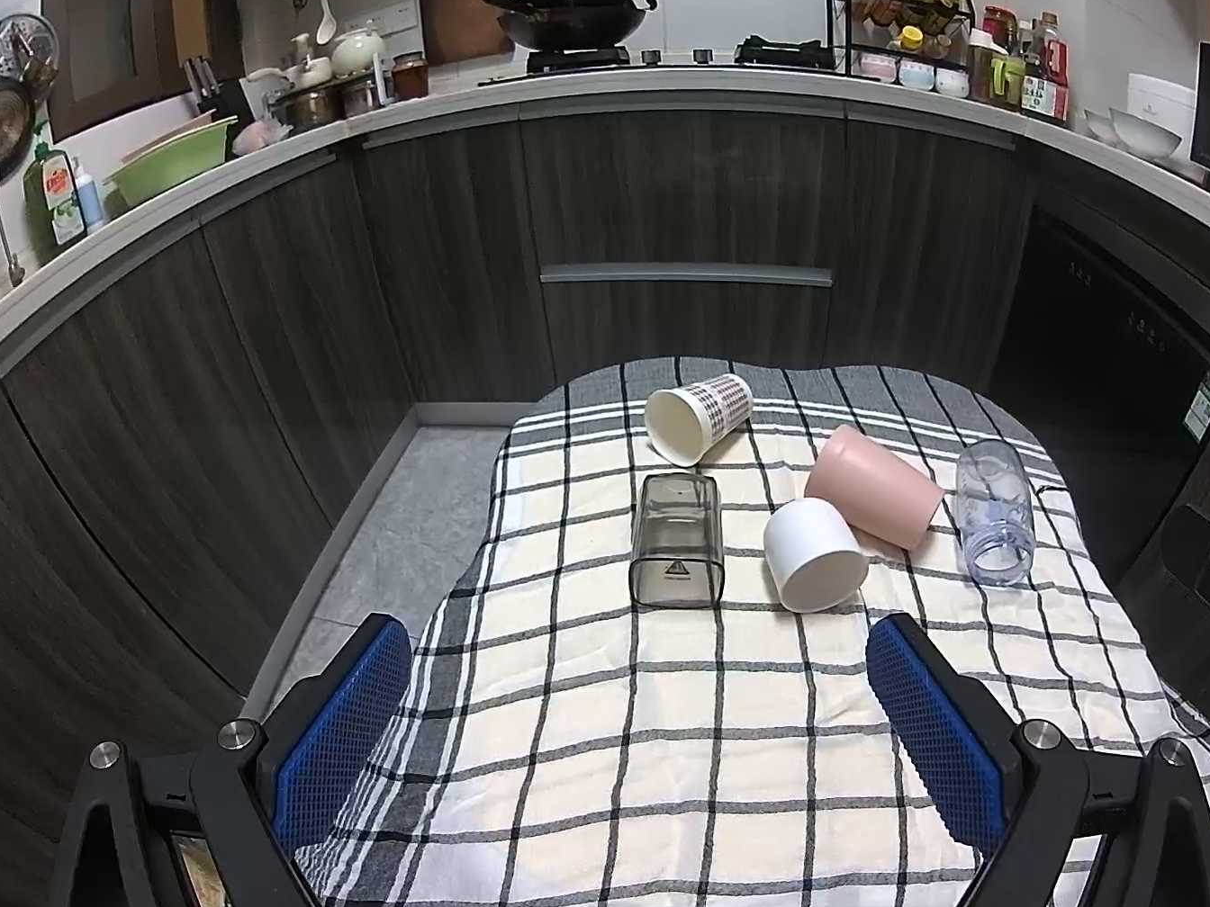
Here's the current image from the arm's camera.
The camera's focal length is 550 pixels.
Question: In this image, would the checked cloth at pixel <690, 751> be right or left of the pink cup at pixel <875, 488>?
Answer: left

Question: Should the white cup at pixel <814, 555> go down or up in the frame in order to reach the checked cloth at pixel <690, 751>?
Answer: down

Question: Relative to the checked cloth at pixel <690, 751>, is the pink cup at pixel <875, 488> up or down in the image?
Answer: up

